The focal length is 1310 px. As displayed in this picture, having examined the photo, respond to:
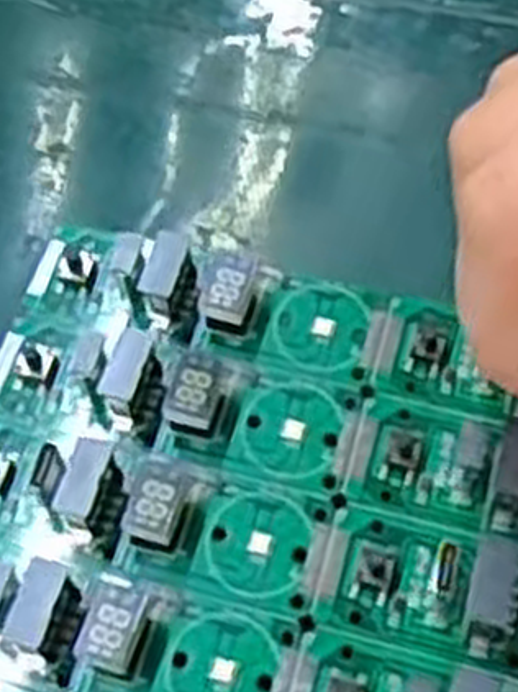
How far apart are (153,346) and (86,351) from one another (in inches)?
0.50

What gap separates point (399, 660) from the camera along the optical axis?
21.9 centimetres

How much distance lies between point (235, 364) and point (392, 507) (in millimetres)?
39

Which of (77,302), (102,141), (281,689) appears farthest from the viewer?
(102,141)

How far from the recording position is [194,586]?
0.226m

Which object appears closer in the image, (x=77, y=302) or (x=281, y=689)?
(x=281, y=689)

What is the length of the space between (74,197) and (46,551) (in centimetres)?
15.7

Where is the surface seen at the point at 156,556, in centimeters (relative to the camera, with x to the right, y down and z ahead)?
(-1.7, 3.5, 22.9)

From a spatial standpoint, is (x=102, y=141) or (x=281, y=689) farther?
(x=102, y=141)

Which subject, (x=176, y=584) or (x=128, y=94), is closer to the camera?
(x=176, y=584)

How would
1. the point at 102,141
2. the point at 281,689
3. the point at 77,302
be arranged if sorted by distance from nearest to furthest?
the point at 281,689, the point at 77,302, the point at 102,141

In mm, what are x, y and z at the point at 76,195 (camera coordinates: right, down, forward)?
(-51, -42, 367)

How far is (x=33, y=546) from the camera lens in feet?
0.755

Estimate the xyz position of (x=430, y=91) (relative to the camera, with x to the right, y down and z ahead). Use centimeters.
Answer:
(5.0, -7.4, 37.5)

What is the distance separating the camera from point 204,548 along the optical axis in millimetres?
229

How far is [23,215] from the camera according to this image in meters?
0.365

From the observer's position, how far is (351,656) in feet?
0.720

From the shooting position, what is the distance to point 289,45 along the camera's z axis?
38.8cm

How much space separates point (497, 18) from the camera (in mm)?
386

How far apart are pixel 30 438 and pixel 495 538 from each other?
0.083m

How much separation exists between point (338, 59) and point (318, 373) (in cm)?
16.7

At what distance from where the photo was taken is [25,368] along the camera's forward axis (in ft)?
0.798

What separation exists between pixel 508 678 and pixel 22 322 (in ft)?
0.354
